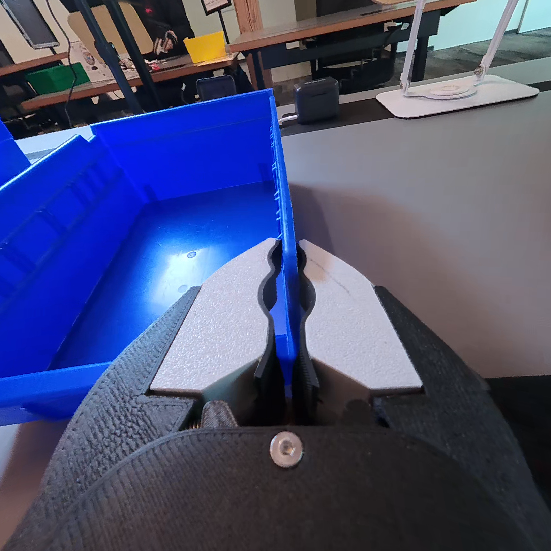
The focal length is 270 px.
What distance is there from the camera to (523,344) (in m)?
0.157

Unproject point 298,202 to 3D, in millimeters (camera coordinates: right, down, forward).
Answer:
(29, -87, 311)

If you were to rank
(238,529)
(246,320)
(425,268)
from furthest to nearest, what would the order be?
(425,268) > (246,320) > (238,529)

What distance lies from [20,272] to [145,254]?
0.101 m

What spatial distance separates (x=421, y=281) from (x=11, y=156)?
578 mm

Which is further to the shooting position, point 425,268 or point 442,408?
point 425,268

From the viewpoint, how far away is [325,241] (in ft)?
0.834

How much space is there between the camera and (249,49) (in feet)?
4.581

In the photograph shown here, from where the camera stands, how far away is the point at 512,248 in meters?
0.206

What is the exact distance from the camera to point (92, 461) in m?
0.055

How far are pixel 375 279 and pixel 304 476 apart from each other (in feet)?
0.604

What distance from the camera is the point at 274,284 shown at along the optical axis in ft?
0.334

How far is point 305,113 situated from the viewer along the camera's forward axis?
1.538ft

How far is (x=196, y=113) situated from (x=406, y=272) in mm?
279

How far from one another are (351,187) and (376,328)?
268 millimetres

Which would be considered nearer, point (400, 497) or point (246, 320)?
point (400, 497)

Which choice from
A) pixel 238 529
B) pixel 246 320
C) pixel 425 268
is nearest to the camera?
pixel 238 529

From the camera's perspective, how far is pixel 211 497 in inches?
1.82

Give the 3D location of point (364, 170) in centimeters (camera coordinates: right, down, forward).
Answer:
(11.4, -13.5, 33.2)

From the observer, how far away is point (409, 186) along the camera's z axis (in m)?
0.289

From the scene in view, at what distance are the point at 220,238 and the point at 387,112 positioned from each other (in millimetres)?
400

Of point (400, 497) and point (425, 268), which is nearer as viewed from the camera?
point (400, 497)

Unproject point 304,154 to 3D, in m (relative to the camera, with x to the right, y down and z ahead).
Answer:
(0.045, -0.184, 0.398)
